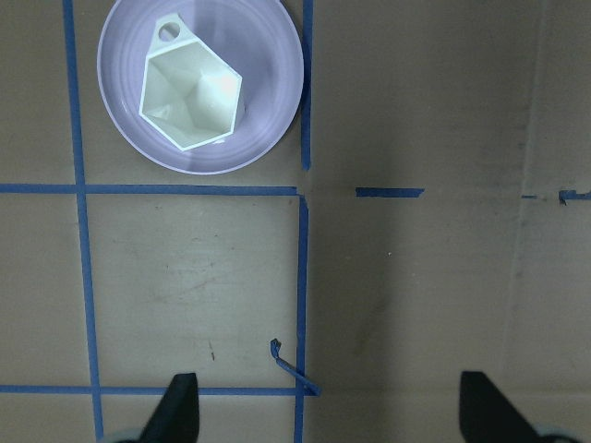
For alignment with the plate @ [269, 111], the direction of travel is left.
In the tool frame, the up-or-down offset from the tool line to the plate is 0.142 m up.
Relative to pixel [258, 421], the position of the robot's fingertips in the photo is higher.
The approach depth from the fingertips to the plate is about 0.293 m.
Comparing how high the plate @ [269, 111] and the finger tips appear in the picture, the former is higher.
